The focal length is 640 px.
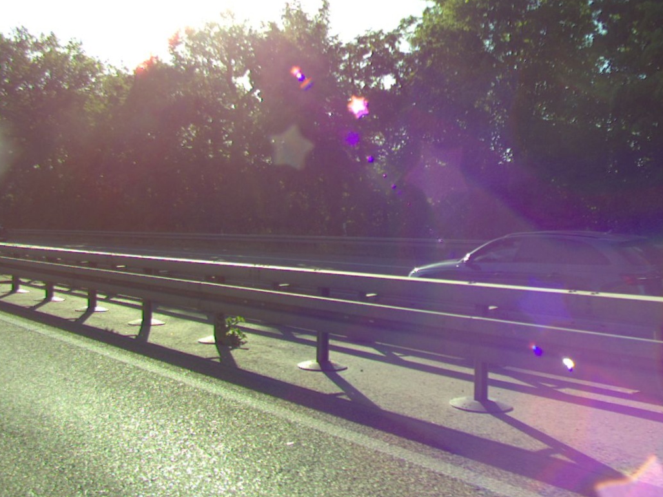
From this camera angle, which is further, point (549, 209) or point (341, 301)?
point (549, 209)

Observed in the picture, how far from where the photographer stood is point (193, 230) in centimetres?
4195

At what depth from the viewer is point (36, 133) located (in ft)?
205

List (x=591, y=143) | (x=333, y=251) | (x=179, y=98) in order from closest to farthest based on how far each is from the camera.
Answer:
(x=591, y=143)
(x=333, y=251)
(x=179, y=98)

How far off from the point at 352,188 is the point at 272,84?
649cm

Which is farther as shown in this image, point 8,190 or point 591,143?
point 8,190

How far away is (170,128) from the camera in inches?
1566

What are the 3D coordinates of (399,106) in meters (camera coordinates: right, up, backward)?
(3.11, 6.32, -28.97)

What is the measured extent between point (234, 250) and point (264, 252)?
2.47m

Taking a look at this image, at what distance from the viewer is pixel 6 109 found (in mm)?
60808

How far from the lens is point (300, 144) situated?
105 ft

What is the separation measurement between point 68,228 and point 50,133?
8.23 meters

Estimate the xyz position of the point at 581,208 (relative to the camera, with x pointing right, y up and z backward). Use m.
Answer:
(8.69, 1.32, -21.48)

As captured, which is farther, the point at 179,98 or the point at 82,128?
the point at 82,128

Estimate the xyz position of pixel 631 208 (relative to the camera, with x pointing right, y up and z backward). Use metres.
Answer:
(9.96, 1.27, -20.34)

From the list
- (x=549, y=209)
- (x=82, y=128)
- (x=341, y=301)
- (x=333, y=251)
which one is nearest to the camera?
(x=341, y=301)

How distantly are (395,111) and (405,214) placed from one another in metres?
4.72

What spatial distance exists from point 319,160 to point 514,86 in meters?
10.9

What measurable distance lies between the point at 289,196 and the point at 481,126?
12.3 meters

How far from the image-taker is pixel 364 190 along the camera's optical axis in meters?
31.0

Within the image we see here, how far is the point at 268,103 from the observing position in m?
32.1

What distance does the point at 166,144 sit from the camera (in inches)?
1576

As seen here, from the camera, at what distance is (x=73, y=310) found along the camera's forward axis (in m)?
12.0
